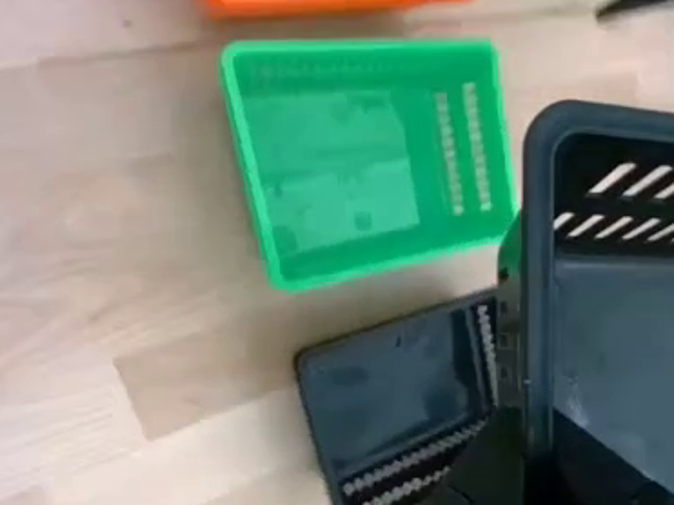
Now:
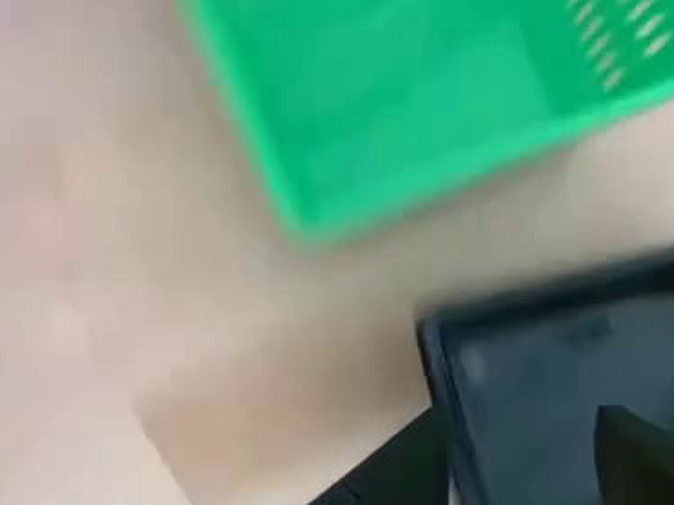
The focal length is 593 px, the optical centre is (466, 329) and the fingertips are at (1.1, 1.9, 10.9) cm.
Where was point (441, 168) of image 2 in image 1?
[362, 269]
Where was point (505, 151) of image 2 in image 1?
[397, 263]
